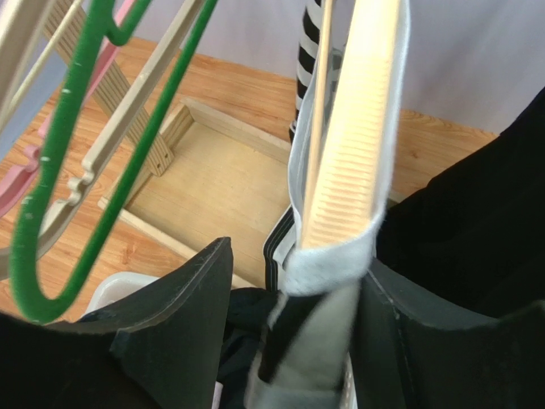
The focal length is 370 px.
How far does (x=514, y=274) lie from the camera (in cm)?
23.7

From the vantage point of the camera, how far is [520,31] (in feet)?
1.462

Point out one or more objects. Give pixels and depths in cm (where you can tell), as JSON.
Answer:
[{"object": "black garment", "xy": [540, 171], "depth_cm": 24.1}, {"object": "hanger", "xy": [353, 128]}]

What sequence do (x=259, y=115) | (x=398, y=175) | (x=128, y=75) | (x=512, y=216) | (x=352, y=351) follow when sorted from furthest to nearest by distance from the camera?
(x=128, y=75), (x=259, y=115), (x=398, y=175), (x=512, y=216), (x=352, y=351)

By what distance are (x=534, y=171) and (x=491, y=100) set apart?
373 millimetres

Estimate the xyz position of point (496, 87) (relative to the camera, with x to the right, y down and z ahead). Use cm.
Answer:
(33.7, -17.6, 53.3)

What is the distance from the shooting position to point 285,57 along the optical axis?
661 mm

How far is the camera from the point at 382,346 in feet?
0.258

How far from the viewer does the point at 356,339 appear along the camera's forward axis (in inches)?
4.25

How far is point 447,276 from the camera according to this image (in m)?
0.338

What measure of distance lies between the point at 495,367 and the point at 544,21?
0.544 metres

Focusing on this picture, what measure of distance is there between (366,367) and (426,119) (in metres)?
0.629

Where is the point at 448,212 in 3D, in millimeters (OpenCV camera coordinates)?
(185, 8, 376)

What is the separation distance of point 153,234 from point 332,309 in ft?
1.585

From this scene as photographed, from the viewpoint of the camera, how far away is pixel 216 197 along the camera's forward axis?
0.615 metres

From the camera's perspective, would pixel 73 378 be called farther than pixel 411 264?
No

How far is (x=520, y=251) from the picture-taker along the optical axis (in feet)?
0.777

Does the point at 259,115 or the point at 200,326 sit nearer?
the point at 200,326
